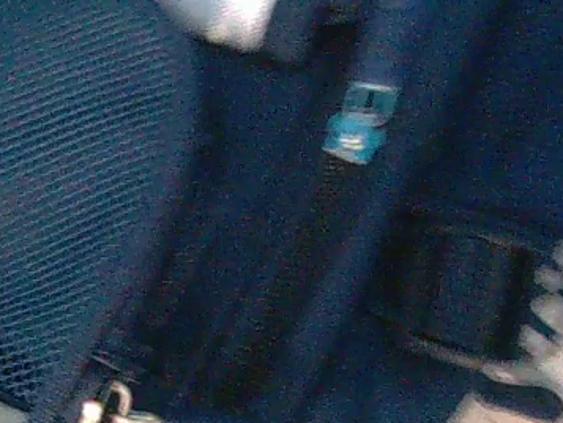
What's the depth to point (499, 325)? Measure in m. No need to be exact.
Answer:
0.14 m
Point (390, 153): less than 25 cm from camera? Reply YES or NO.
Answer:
YES
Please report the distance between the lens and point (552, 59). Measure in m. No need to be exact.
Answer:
0.16 m
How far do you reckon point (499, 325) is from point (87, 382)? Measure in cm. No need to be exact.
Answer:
9 cm
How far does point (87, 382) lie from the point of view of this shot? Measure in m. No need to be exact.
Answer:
0.12 m
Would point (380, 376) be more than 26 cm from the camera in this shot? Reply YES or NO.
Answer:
NO
